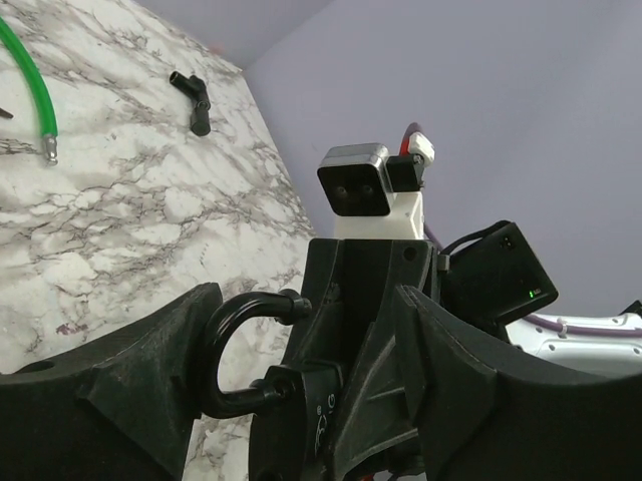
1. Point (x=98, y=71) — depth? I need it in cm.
48.2cm.
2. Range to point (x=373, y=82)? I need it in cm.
Point (x=373, y=82) sits about 82.5cm away.
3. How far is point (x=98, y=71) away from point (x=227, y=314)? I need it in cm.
About 49.6cm apart.
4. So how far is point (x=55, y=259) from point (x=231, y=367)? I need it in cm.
I'd say 21.5cm.
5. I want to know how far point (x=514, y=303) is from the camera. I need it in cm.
Estimated at 27.4cm.
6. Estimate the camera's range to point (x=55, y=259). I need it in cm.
Depth: 32.9cm.
